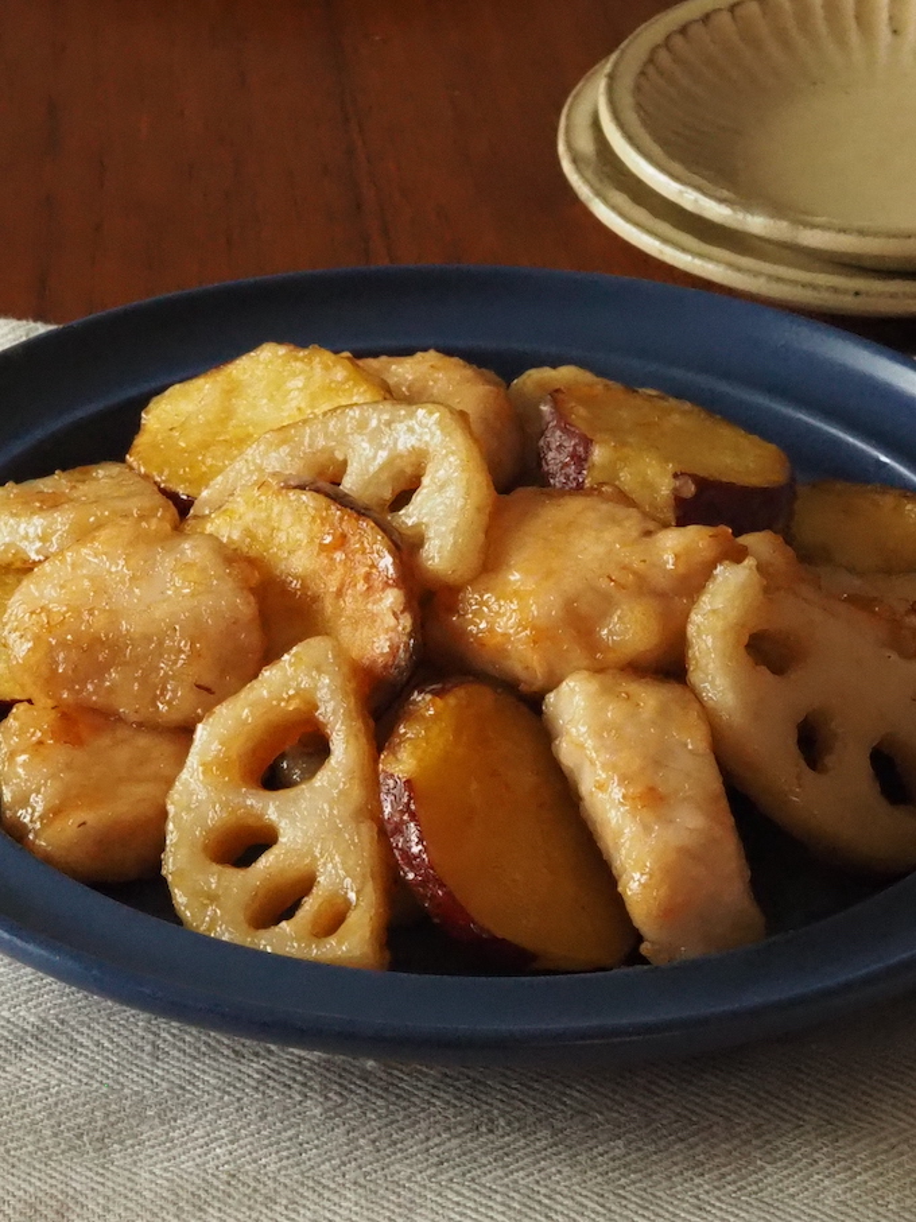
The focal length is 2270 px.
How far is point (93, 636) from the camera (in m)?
0.407
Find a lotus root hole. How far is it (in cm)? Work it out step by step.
Location: (279, 899)
Opposite edges: (248, 923), (314, 873)
Size in pixels = sqrt((314 - 248)**2 + (923 - 873)**2) = 83 px
True size ~ 1.4 cm
Depth = focal length * true size / size in pixels = 2270 * 1.4 / 83 = 38.3 cm
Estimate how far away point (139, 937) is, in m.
0.365
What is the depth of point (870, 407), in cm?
49.8
